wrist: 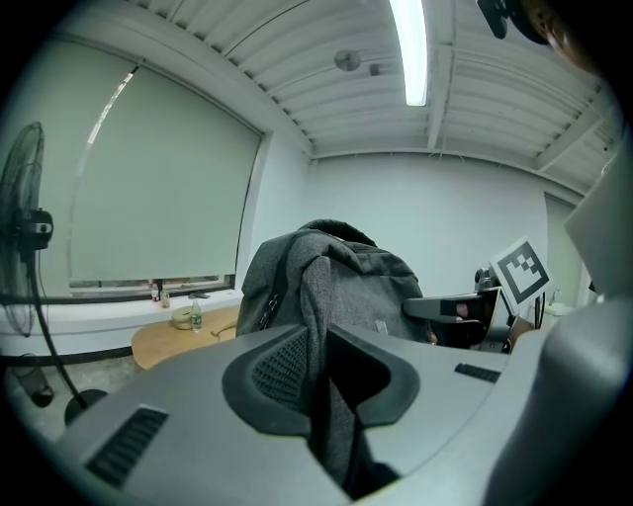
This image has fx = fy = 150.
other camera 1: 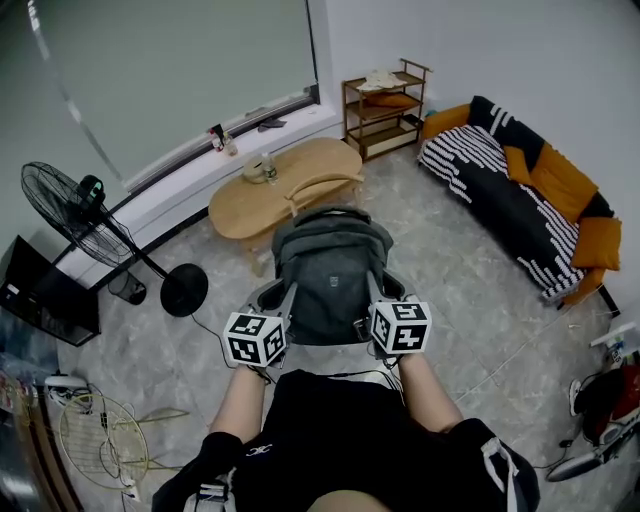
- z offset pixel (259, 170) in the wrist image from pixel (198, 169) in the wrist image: 2ft
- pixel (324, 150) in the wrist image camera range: 9ft
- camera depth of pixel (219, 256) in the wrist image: 6ft
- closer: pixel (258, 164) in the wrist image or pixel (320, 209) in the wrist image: pixel (258, 164) in the wrist image
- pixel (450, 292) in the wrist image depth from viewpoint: 6ft
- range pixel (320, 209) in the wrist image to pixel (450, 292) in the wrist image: 9ft
